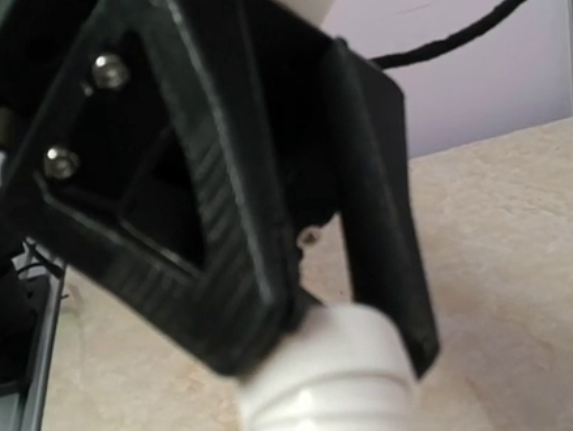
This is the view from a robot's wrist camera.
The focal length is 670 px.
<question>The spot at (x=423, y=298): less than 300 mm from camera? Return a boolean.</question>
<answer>true</answer>
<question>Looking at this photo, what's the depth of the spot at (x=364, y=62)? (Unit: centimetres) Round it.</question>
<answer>15 cm</answer>
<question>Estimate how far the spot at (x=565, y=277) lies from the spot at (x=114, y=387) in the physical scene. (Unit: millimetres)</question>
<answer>368 mm</answer>
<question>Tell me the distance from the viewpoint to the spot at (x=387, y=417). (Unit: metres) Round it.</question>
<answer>0.08 m</answer>
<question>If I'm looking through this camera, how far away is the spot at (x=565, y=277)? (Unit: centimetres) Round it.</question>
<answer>51 cm</answer>
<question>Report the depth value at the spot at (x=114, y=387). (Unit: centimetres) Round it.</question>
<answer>50 cm</answer>
